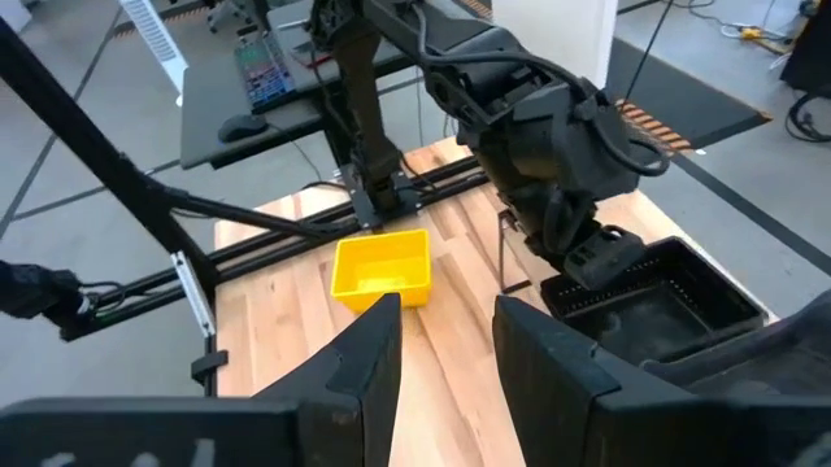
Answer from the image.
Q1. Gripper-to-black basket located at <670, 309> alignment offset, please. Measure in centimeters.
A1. Right: 26.5 cm, then down: 17.6 cm

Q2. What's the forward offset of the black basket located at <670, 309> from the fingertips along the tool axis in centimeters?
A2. 29.8 cm

